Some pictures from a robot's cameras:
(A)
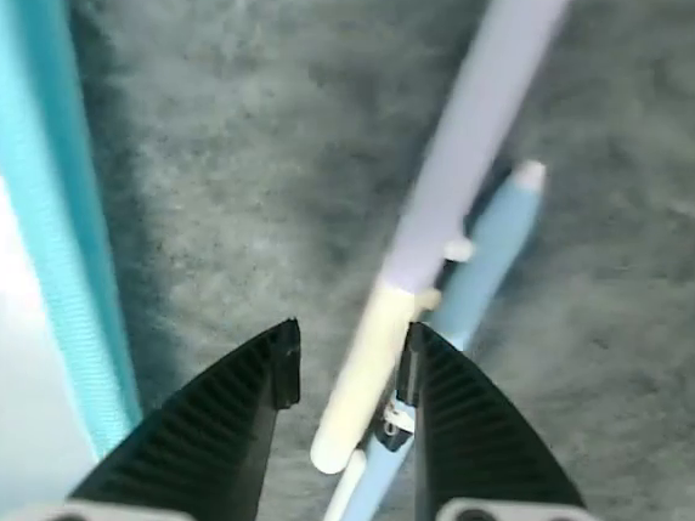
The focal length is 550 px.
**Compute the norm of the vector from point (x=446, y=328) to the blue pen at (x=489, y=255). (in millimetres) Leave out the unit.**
22

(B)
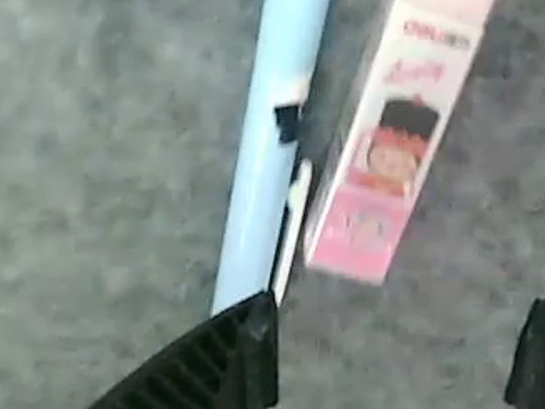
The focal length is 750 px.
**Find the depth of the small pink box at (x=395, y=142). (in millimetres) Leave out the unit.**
133

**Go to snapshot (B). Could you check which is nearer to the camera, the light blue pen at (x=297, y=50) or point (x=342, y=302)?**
light blue pen at (x=297, y=50)

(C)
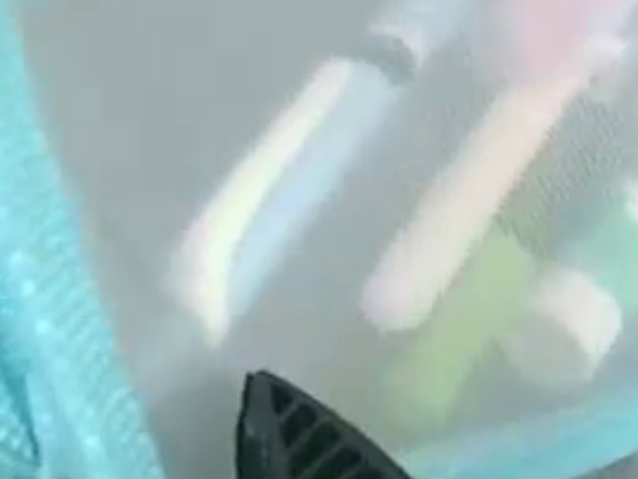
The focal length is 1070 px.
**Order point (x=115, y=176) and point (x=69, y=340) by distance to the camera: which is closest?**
point (x=69, y=340)

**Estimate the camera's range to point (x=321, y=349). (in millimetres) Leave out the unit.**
196

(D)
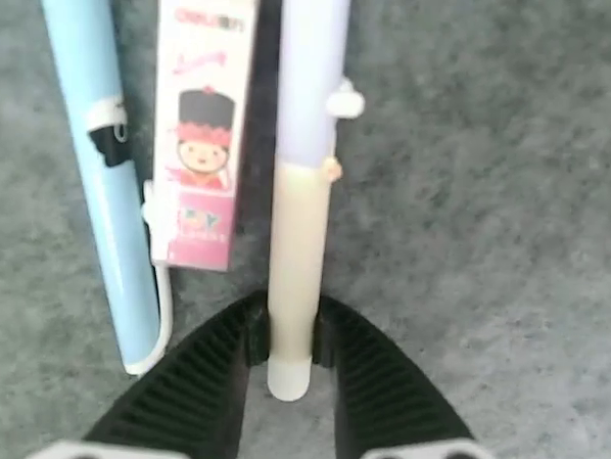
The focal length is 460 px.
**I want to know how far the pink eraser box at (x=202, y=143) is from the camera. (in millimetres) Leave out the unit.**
86

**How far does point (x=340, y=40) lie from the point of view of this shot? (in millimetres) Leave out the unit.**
80

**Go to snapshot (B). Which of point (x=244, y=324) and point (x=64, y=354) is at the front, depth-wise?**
point (x=244, y=324)

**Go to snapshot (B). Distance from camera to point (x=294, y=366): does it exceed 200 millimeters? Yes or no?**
No.

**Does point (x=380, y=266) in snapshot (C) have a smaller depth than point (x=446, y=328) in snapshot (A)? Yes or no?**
No.

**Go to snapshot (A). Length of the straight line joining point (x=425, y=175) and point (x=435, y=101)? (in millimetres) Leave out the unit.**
15

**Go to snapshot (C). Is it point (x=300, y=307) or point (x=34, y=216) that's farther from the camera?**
point (x=300, y=307)

